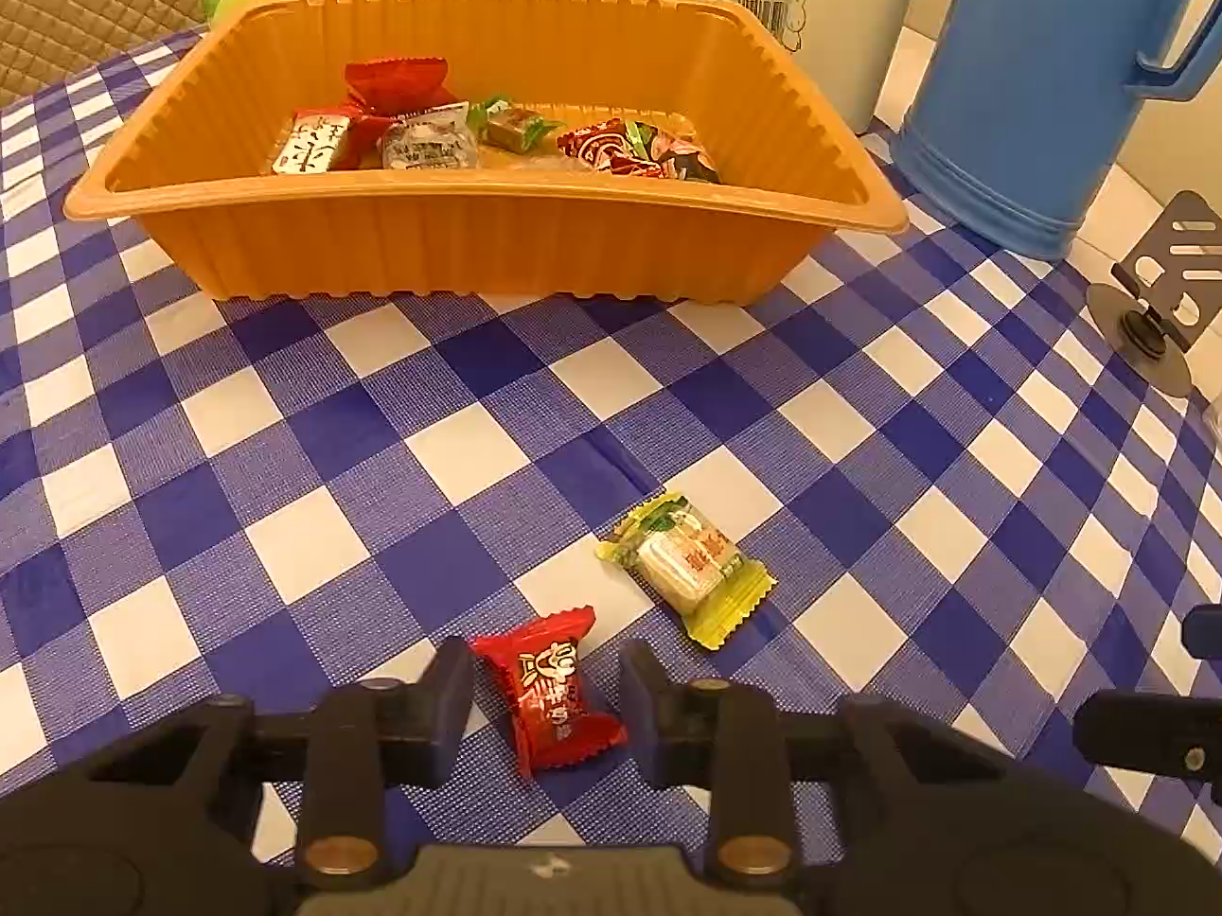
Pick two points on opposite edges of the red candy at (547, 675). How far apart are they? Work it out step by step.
Physical span: about 3.6 cm
Endpoints: (530, 621), (576, 762)
Apparent span = sqrt((576 - 530)^2 + (762 - 621)^2) = 148 px
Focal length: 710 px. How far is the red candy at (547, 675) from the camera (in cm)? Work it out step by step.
Distance = focal length * physical span / apparent span = 710 * 3.6 / 148 = 17.3 cm
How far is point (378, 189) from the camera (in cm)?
17.7
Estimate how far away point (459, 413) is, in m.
0.217
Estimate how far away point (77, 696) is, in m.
0.154
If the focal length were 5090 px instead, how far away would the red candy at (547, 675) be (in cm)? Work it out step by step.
Distance = focal length * physical span / apparent span = 5090 * 3.6 / 148 = 123.8 cm
